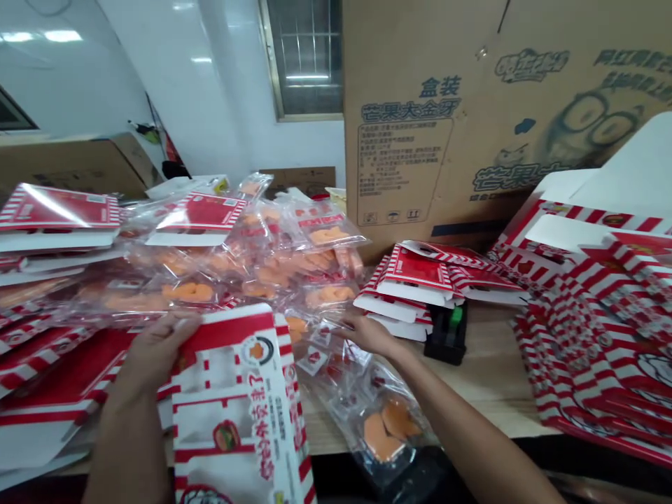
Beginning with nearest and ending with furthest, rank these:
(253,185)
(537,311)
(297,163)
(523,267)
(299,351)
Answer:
(299,351) < (537,311) < (523,267) < (253,185) < (297,163)

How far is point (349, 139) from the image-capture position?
16.52 inches

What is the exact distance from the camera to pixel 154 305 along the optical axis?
1.162ft

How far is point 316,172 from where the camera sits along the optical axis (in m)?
1.988

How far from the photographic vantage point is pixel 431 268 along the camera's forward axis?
0.543 m

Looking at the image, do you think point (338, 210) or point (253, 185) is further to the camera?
point (253, 185)

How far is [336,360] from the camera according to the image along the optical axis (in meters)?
0.387

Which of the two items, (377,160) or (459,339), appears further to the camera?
(377,160)

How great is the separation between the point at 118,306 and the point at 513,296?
73.9 centimetres

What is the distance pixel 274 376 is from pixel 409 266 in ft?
1.289

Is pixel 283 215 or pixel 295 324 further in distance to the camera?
pixel 283 215

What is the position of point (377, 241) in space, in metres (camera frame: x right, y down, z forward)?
(0.112, -0.040, 0.614)

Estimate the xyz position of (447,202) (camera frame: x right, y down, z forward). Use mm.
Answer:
(268, -160, 547)

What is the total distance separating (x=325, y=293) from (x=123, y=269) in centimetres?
41.8

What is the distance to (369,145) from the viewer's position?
42.8 cm

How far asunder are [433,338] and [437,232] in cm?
37.2

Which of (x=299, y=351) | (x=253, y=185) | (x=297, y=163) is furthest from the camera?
(x=297, y=163)

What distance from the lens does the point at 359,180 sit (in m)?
0.478

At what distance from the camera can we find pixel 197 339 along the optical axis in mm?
248

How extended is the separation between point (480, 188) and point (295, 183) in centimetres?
167.5

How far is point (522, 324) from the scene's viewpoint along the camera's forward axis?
473 mm

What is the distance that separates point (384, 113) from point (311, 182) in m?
1.668

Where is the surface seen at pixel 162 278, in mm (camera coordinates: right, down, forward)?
(-328, 67, 401)
